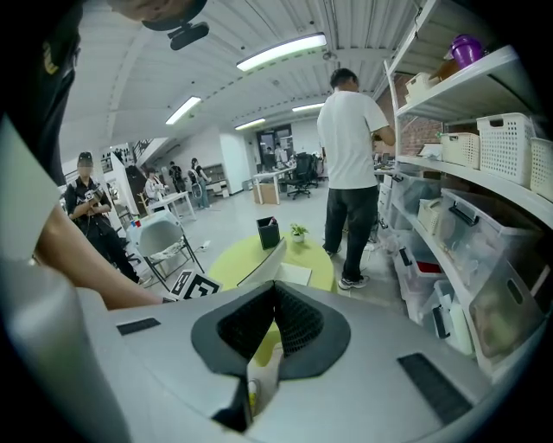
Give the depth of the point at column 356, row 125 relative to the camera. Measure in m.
0.59 m
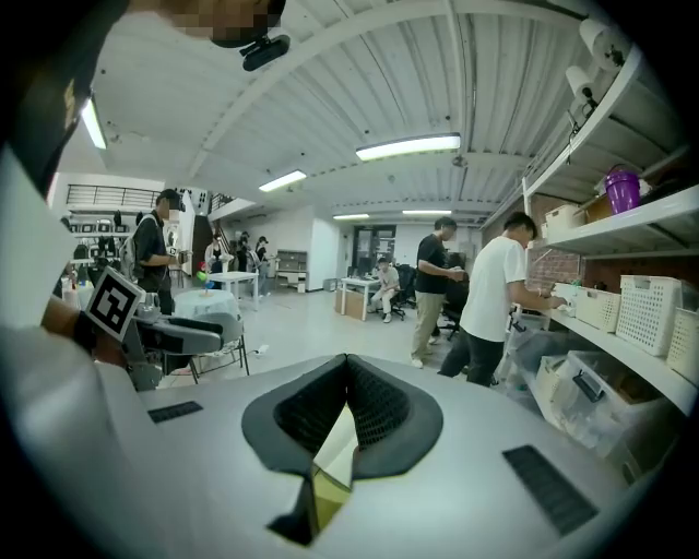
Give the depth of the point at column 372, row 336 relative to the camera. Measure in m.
2.40 m
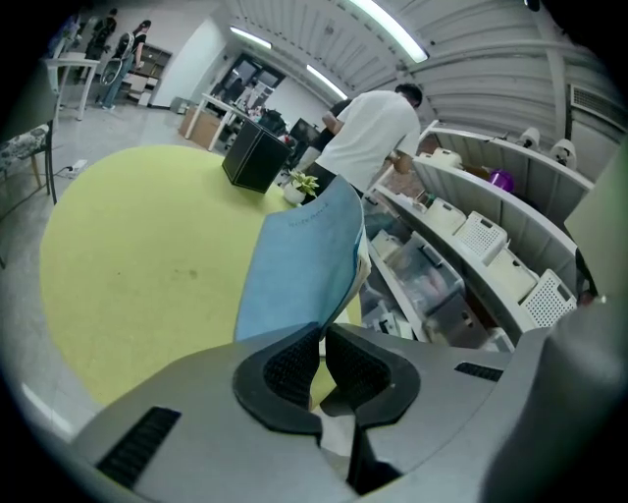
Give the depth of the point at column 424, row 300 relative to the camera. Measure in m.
0.71 m
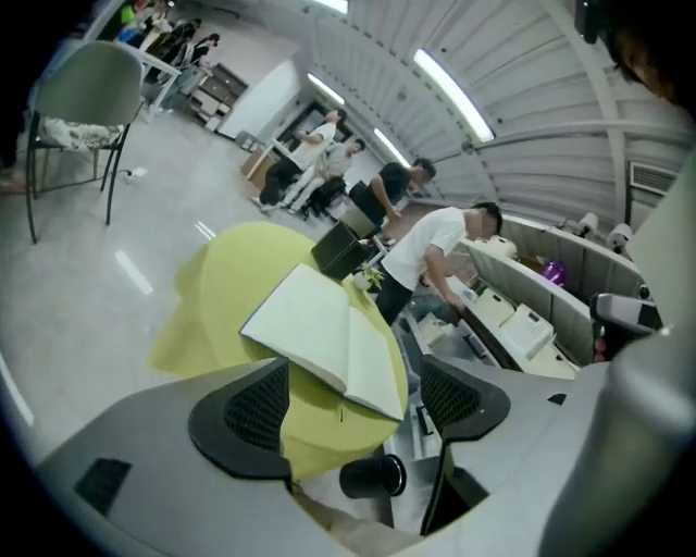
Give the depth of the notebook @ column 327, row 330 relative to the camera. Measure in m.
0.22 m
